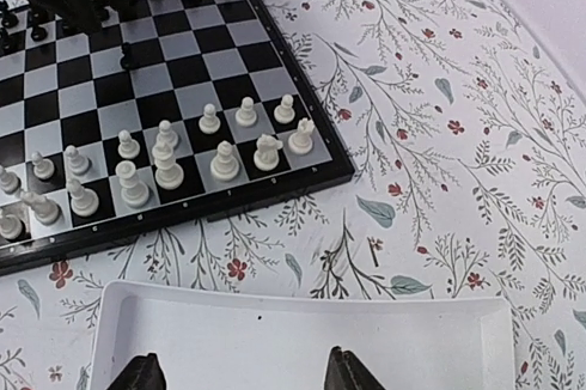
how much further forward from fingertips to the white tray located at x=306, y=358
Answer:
100 millimetres
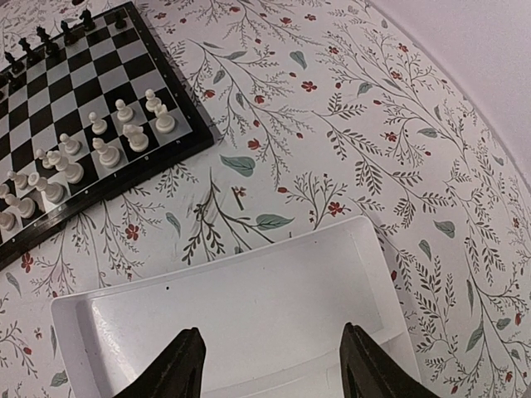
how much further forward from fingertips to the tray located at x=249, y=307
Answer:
94 millimetres
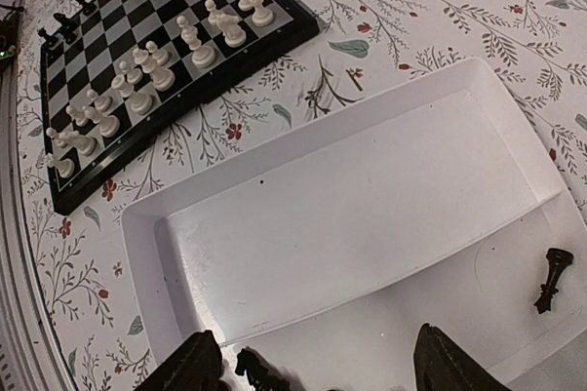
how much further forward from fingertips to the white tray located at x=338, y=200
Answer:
123 millimetres
